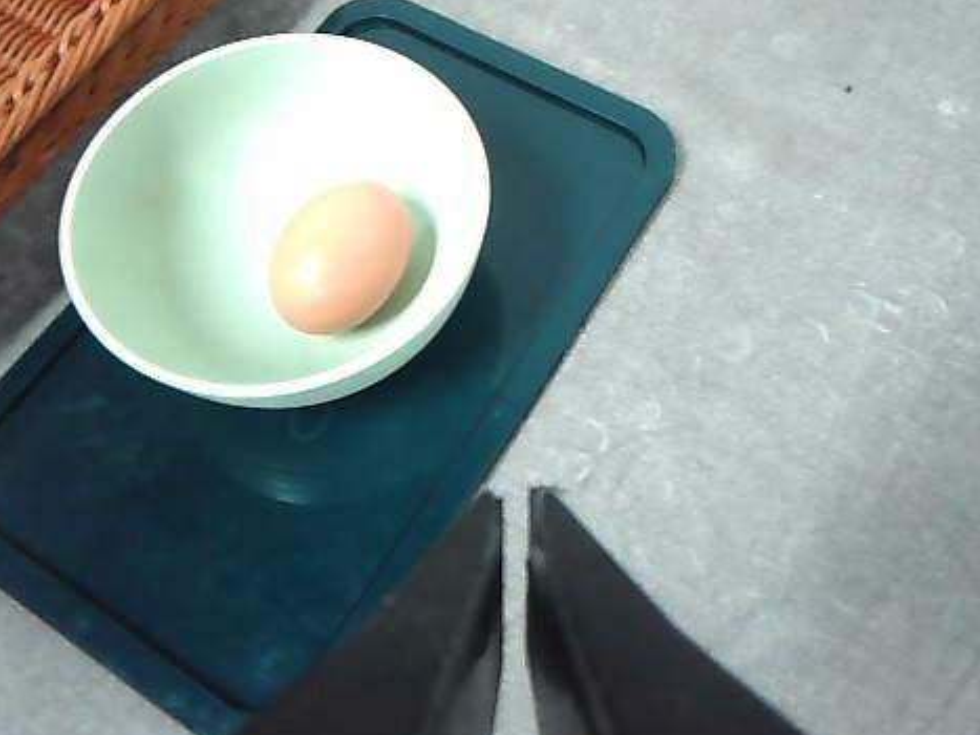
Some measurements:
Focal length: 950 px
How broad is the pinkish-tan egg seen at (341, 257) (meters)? My estimate is 0.056 m.
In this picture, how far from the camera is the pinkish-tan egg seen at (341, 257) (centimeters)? Maybe 30.7 cm.
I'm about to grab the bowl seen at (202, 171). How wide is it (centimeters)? I'd estimate 13.2 cm.
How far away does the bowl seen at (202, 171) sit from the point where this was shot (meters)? The depth is 0.341 m.
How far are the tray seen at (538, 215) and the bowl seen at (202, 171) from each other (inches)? That's roughly 4.9 in.
